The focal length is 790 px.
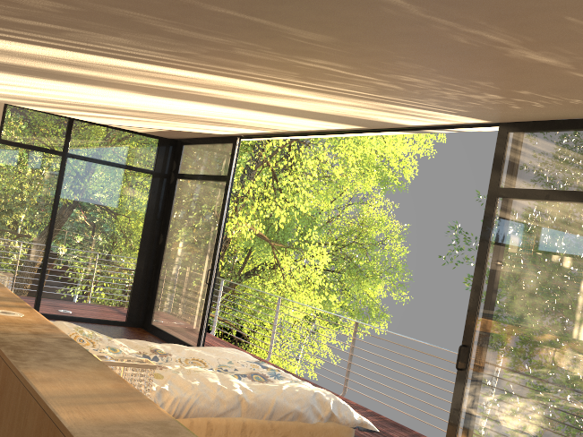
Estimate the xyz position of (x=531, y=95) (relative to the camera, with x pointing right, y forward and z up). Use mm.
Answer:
(1083, 3551, 555)

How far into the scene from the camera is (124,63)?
3.09 meters

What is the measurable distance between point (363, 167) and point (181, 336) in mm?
10814

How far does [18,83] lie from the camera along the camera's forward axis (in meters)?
4.07

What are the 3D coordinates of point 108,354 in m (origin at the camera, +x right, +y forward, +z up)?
(-1.02, 4.43, -0.76)

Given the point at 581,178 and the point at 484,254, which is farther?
the point at 484,254

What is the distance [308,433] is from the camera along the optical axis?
452 cm

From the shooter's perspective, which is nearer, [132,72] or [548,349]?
[132,72]

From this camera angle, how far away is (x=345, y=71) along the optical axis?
3025mm

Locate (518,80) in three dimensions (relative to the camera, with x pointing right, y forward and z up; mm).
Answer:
(879, 3056, 536)

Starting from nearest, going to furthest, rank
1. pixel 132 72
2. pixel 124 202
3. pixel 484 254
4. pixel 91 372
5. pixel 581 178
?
pixel 91 372 < pixel 132 72 < pixel 581 178 < pixel 484 254 < pixel 124 202

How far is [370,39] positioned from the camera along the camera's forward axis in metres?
2.32

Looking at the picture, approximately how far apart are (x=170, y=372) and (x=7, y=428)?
2189 mm

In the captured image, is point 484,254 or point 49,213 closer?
point 484,254

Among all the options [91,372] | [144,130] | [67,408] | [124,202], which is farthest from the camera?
[124,202]

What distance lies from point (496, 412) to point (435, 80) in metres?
2.50

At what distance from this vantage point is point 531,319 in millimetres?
4710

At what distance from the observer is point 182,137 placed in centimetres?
980

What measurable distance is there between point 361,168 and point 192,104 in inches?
543

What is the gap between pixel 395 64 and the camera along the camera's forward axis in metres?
2.80

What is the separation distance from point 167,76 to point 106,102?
1665mm

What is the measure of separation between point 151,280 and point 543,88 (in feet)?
25.4

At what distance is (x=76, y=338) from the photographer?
4.80m
